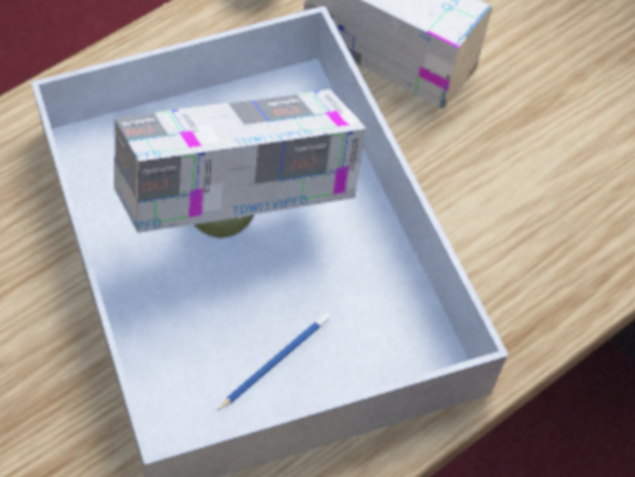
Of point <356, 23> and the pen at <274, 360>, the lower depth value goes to the pen at <274, 360>.
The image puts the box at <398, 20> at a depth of 1108 millimetres.
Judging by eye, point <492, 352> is 959 millimetres from the camera.
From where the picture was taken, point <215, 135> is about 942 millimetres away.
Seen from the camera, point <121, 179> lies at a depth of 957 millimetres.
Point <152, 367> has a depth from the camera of 993 millimetres.
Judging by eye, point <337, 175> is 995 millimetres from the camera.
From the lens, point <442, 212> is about 1102 millimetres away.
